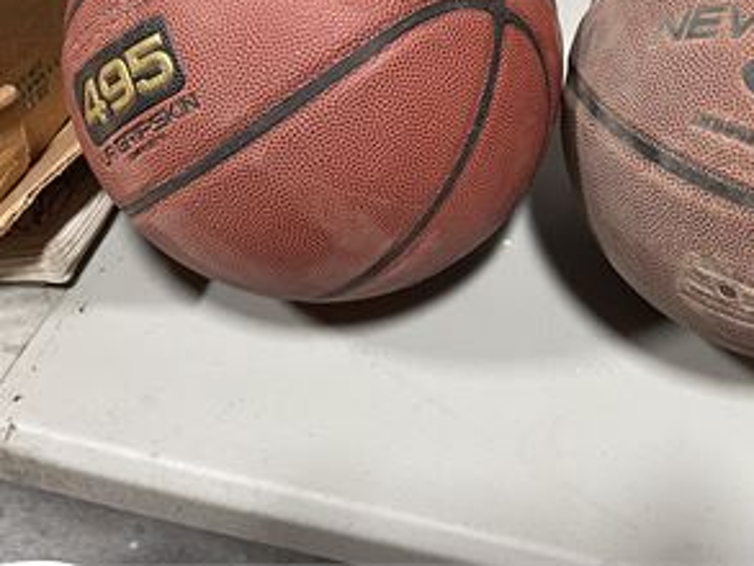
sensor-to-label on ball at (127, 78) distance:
74 cm
